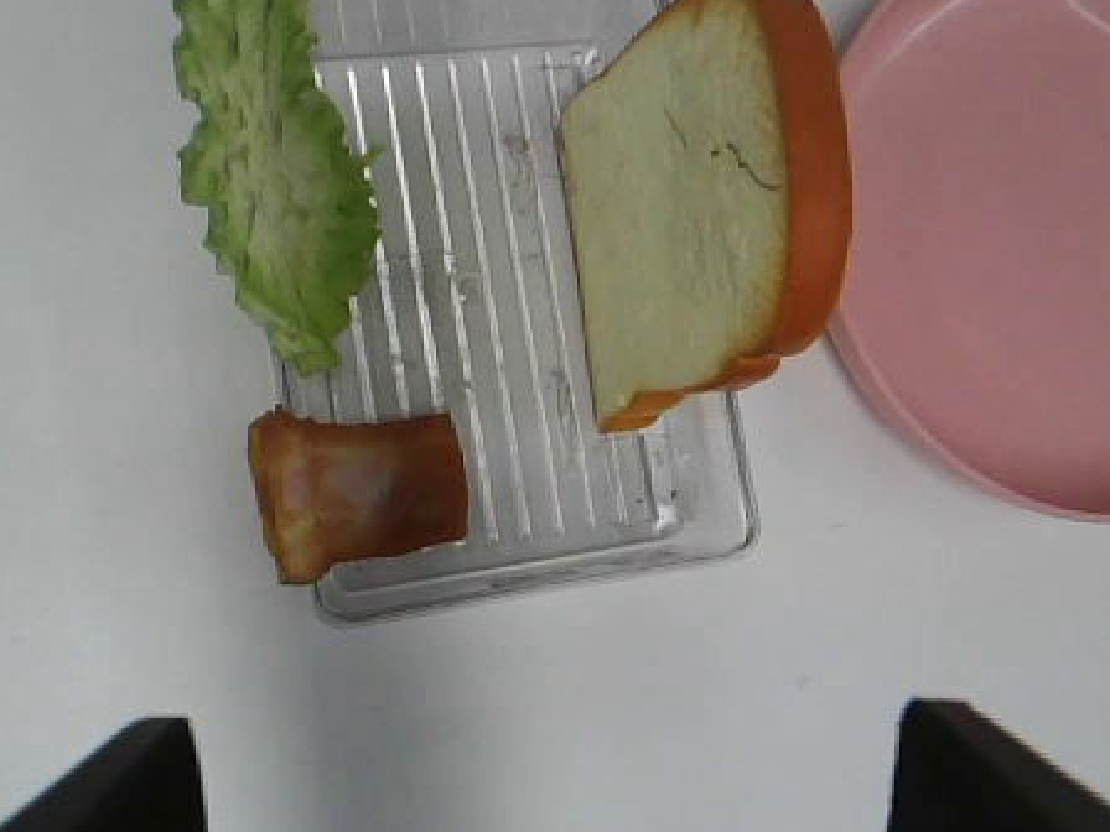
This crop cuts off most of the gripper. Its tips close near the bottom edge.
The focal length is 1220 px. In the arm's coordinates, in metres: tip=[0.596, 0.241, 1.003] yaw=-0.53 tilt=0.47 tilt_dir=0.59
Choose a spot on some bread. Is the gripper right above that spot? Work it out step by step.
Bread: at (707, 144)
Where the gripper would land: (336, 622)
Offset right in the image ≈ 0.083 m
Offset up in the image ≈ 0.127 m
Image right, in the arm's axes = (cos(yaw), sin(yaw)) = (cos(-0.53), sin(-0.53)) = (0.863, -0.506)
Image up, in the arm's axes = (-sin(yaw), cos(yaw)) = (0.506, 0.863)
Move = offset right × image right + offset up × image up = 0.083 × (0.863, -0.506) + 0.127 × (0.506, 0.863) = (0.136, 0.068) m
Target = tip + move = (0.596, 0.241) + (0.136, 0.068) = (0.732, 0.309) m
Length of the move = √(0.136² + 0.068²) = 0.152 m
Lined up (within 0.02 m)? 0.152 ≥ 0.02, so no
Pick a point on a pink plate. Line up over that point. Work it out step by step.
Pink plate: at (1093, 293)
Where the gripper would land: (336, 622)
Offset right in the image ≈ 0.271 m
Offset up in the image ≈ 0.119 m
Image right, in the arm's axes = (cos(yaw), sin(yaw)) = (cos(-0.53), sin(-0.53)) = (0.863, -0.506)
Image up, in the arm's axes = (-sin(yaw), cos(yaw)) = (0.506, 0.863)
Move = offset right × image right + offset up × image up = 0.271 × (0.863, -0.506) + 0.119 × (0.506, 0.863) = (0.294, -0.034) m
Target = tip + move = (0.596, 0.241) + (0.294, -0.034) = (0.890, 0.207) m
Length of the move = √(0.294² + (-0.034)²) = 0.296 m
Lined up before the move (within 0.02 m)? 0.296 ≥ 0.02, so no
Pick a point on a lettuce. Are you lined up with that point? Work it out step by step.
Lettuce: at (266, 157)
Where the gripper would land: (336, 622)
Offset right in the image ≈ -0.025 m
Offset up in the image ≈ 0.132 m
Image right, in the arm's axes = (cos(yaw), sin(yaw)) = (cos(-0.53), sin(-0.53)) = (0.863, -0.506)
Image up, in the arm's axes = (-sin(yaw), cos(yaw)) = (0.506, 0.863)
Move = offset right × image right + offset up × image up = -0.025 × (0.863, -0.506) + 0.132 × (0.506, 0.863) = (0.045, 0.127) m
Target = tip + move = (0.596, 0.241) + (0.045, 0.127) = (0.641, 0.368) m
Length of the move = √(0.045² + 0.127²) = 0.135 m
Lined up (within 0.02 m)? 0.135 ≥ 0.02, so no
